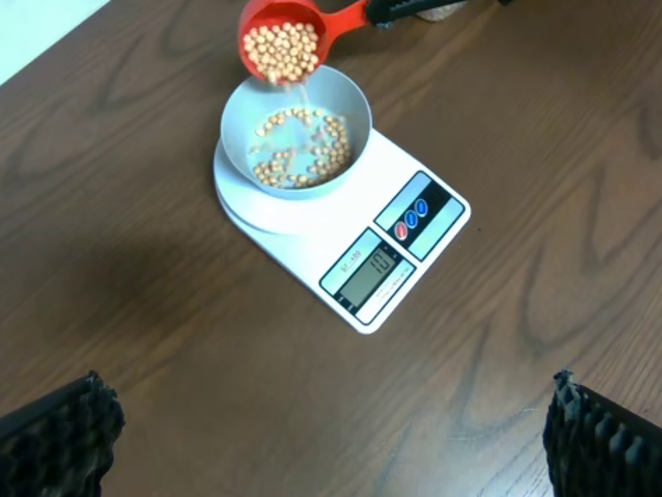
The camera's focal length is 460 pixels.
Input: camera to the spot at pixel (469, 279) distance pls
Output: Approximately 0.402 m.
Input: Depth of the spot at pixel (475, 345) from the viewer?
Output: Approximately 0.383 m.
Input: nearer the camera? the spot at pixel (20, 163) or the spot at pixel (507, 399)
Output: The spot at pixel (507, 399).
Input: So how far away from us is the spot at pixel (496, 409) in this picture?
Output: Approximately 0.366 m.
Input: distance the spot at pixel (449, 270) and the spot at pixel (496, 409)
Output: Approximately 0.120 m.
